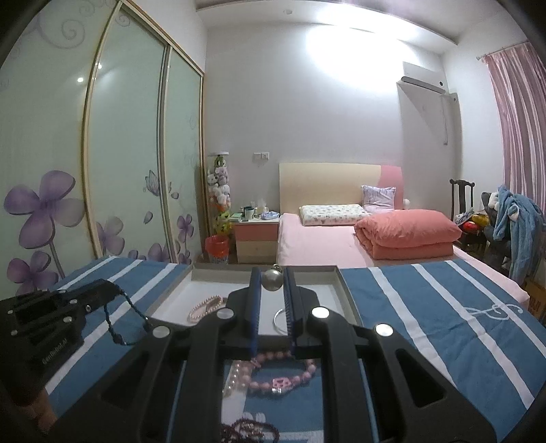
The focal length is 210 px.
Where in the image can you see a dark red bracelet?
(248,431)

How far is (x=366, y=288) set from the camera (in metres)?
0.391

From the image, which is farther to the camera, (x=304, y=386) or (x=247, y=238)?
(x=247, y=238)

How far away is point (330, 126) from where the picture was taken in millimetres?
2161

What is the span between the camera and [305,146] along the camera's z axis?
2232mm

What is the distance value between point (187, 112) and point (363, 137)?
1.980 metres

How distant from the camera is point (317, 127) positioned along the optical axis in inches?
85.70

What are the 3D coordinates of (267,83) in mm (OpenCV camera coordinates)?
(-59, -1641, 2082)

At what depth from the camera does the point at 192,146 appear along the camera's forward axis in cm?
205.3

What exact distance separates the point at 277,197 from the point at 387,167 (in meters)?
1.360

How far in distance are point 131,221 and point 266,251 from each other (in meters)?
1.357

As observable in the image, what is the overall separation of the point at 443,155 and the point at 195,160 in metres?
3.254

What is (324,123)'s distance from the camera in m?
2.157

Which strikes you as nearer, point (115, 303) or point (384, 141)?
point (115, 303)

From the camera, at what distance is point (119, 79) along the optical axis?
0.820m

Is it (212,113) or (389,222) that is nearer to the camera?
(389,222)

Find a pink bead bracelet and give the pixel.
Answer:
[280, 381]

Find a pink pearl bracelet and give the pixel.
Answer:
(204, 305)

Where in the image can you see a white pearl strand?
[235, 375]

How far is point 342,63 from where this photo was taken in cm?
194.2

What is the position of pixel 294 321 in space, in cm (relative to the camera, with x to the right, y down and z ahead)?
(0.9, 3.8, 7.4)

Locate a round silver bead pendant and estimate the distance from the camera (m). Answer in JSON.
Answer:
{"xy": [272, 279], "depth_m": 0.119}
